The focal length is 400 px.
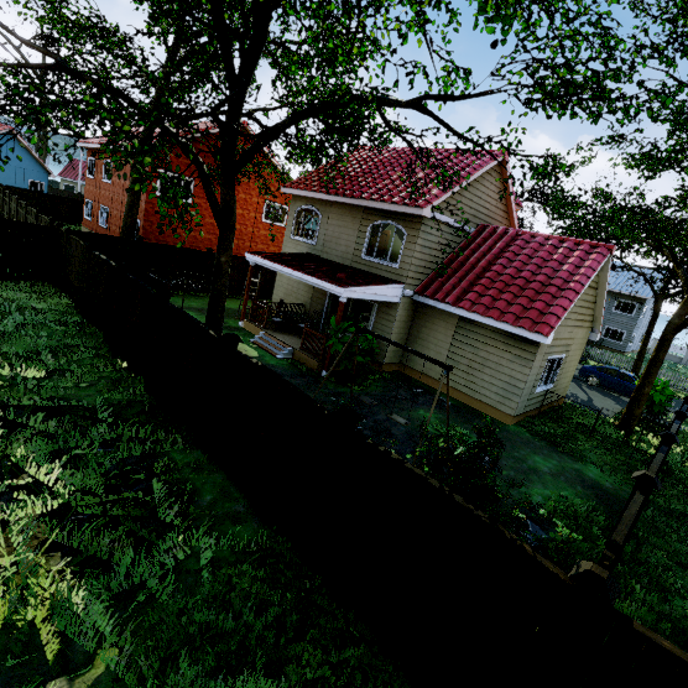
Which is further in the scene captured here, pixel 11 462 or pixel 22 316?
pixel 22 316

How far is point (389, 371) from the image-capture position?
1601 cm

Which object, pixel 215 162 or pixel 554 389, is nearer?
pixel 554 389

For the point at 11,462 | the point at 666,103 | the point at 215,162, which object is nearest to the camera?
the point at 666,103

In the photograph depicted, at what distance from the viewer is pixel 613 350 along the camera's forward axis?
4094 centimetres

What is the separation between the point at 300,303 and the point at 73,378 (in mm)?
10448

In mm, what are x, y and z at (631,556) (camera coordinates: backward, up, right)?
(-7764, -4242, 5782)

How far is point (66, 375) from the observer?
959 cm

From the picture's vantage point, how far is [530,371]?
12793mm

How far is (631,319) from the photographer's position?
39727 millimetres

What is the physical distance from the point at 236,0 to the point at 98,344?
993 cm

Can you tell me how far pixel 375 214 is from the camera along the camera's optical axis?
1581 centimetres

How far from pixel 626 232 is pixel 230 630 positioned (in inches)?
639

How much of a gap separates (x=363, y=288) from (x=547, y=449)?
766cm

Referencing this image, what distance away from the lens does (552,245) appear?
14.5 m

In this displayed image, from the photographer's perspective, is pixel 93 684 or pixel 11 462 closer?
pixel 93 684

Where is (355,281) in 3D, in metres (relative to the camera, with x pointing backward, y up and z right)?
(-13.85, 2.22, 0.43)

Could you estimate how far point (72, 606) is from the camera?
4.62 meters

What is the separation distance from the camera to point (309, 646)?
15.4 feet

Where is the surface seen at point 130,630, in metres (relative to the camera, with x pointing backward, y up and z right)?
(-4.37, -3.08, -2.29)

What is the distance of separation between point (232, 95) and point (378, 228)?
29.5 ft

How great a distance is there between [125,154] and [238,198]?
878 inches

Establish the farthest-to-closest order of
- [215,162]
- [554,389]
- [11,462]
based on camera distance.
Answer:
[215,162] > [554,389] > [11,462]
